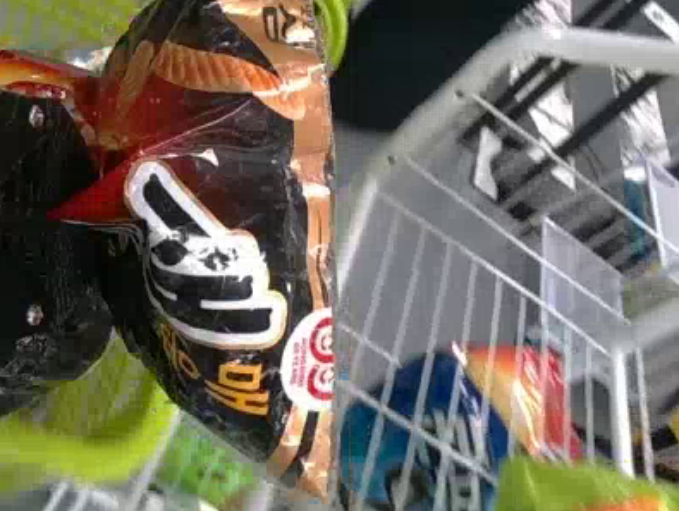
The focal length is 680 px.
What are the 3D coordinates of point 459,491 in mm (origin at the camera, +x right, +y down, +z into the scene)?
(80, 156, 460)

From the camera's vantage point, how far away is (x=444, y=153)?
2400 mm

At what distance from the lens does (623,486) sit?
36.5 cm

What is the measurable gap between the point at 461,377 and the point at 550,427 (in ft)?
0.230

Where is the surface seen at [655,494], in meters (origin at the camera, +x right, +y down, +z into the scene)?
(0.163, 0.123, 0.358)

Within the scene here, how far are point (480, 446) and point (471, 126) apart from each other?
2.258 meters

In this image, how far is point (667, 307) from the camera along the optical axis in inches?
20.83

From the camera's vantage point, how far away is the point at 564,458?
0.474 m

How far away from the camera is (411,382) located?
0.515m

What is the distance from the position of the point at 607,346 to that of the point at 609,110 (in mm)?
1946

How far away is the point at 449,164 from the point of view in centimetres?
238.1

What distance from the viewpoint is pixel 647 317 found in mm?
541

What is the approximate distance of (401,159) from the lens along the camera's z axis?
48.7 cm

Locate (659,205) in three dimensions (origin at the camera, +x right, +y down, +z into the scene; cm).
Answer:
(94.2, -14.9, 199.9)

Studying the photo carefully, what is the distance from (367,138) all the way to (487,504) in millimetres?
1698

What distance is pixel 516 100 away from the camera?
2606mm
